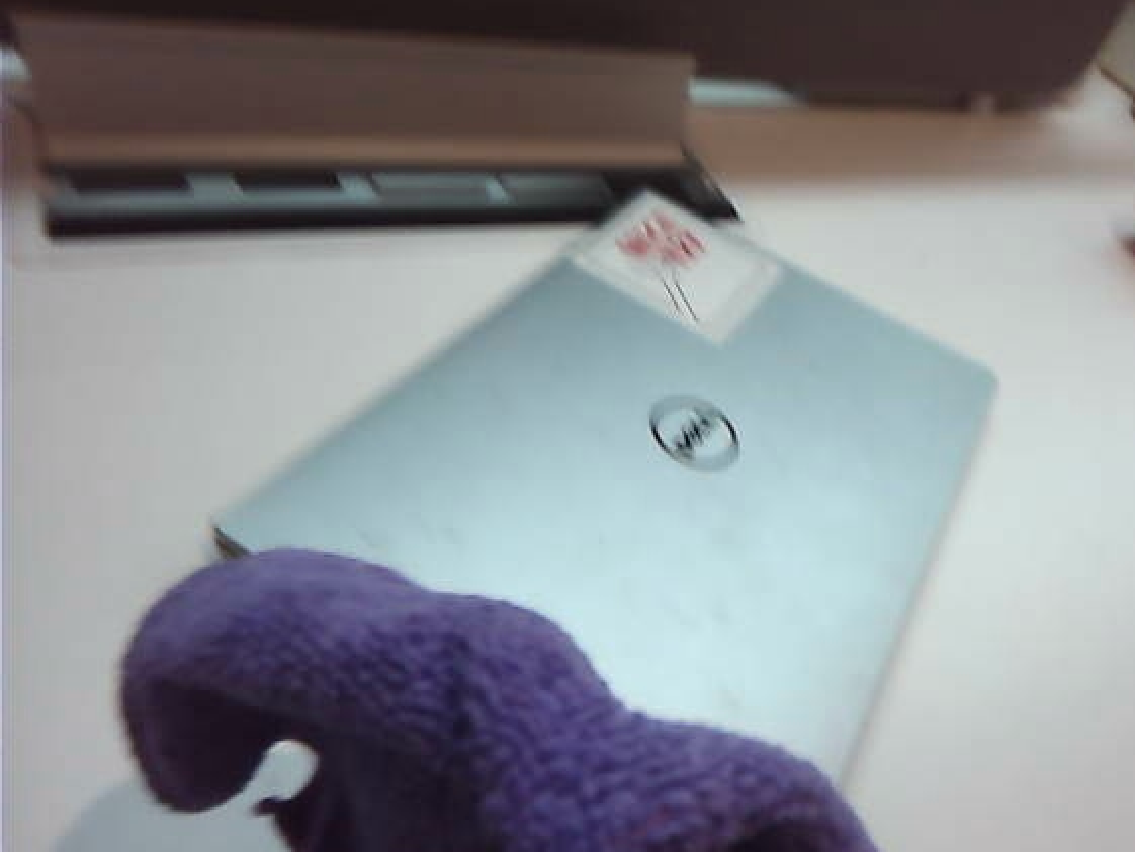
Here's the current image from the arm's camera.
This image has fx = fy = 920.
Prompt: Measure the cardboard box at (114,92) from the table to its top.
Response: 5.4cm.

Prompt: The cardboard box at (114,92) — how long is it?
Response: 37.0cm.

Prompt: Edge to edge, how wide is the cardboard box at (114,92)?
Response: 6.9cm.

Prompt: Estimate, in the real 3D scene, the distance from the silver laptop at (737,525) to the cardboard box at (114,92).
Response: 38.7cm.

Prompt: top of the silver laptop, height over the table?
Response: 2.1cm.

